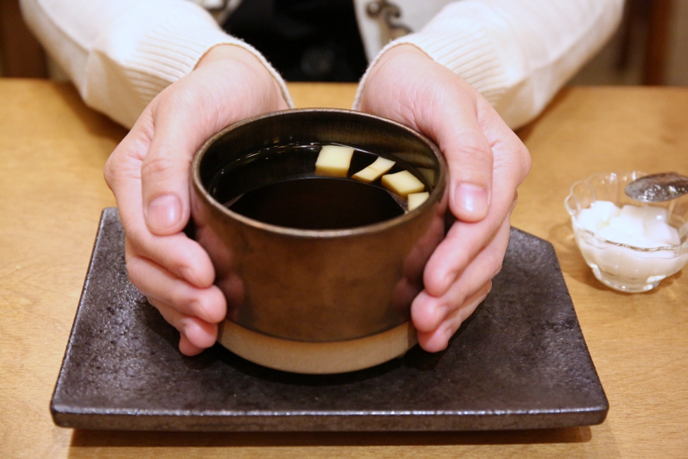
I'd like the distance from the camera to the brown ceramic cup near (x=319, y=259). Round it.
41 centimeters
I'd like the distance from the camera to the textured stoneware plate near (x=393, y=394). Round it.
45 centimeters
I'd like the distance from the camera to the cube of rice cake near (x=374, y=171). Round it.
50 centimeters
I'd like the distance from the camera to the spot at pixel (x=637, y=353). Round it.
52 centimeters
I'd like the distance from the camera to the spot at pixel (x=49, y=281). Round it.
56 centimeters
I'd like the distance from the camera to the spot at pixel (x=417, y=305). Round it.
44 centimeters
